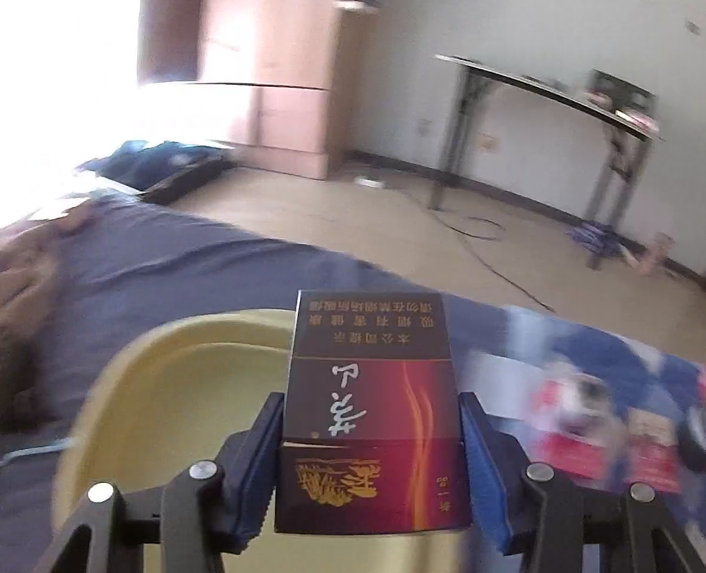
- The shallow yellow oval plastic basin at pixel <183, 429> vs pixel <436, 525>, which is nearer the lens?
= pixel <436, 525>
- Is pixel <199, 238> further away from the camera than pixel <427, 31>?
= No
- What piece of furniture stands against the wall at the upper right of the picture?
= A narrow table
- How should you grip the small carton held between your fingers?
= Gently, so it isn't crushed
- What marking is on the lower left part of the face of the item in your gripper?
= It has a gold printed design that looks like trees.
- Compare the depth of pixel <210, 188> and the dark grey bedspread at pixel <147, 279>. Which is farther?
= pixel <210, 188>
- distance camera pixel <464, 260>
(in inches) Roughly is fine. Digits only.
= 49
